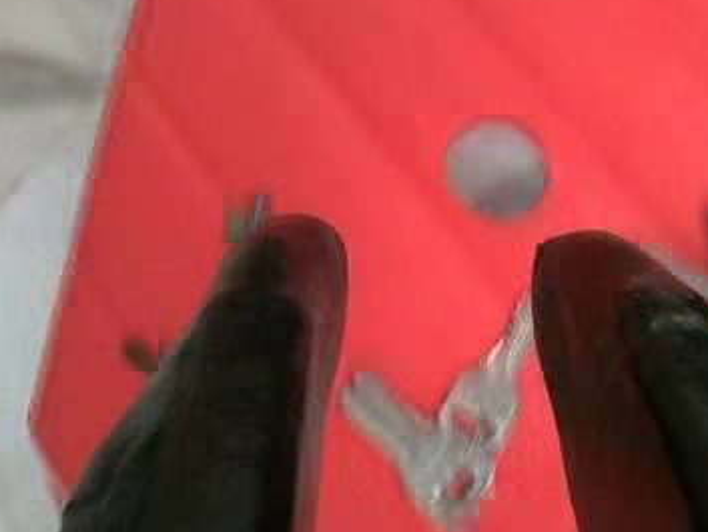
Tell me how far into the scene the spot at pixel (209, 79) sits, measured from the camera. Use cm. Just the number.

25.8

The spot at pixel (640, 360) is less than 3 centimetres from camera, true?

No

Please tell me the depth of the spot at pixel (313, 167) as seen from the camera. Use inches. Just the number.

9.7

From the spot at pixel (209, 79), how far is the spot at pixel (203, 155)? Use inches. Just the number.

1.0

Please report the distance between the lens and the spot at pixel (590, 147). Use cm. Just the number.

23.2

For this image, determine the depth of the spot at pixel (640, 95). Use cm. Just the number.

23.2

